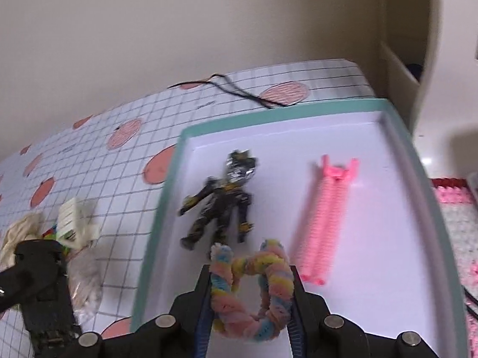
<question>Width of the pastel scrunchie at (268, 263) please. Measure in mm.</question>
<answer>Just about 34 mm.</answer>
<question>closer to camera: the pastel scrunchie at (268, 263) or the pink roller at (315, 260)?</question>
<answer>the pastel scrunchie</answer>
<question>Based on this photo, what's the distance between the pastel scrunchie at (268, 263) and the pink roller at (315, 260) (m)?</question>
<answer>0.07 m</answer>
